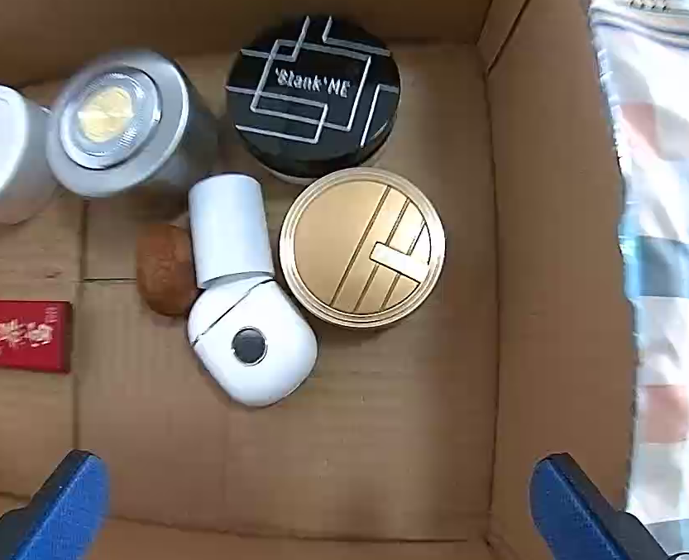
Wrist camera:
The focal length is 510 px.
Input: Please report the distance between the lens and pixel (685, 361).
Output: 8.3in
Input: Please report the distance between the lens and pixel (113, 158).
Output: 7.0in
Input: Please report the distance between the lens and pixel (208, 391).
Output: 8.4in
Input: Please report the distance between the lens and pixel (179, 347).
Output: 8.6in
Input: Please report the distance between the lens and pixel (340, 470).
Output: 8.1in
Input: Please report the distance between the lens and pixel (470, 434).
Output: 8.1in
